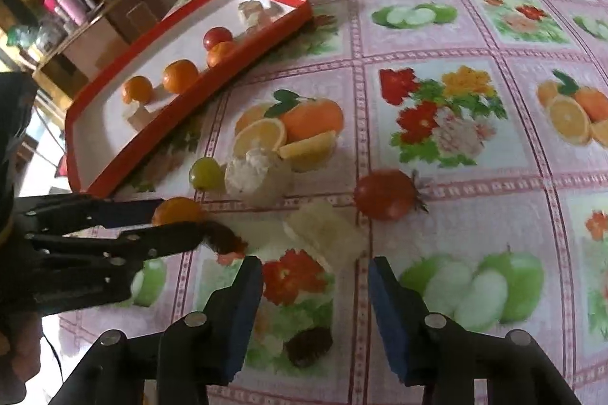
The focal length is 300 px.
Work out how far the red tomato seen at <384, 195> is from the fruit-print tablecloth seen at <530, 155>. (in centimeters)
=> 10.7 cm.
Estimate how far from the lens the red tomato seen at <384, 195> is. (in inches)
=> 5.7 in.
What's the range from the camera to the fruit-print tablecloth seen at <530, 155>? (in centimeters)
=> 15.2 cm.
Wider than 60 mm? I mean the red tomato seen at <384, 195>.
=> No.
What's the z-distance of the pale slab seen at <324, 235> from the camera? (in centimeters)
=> 14.1 cm.
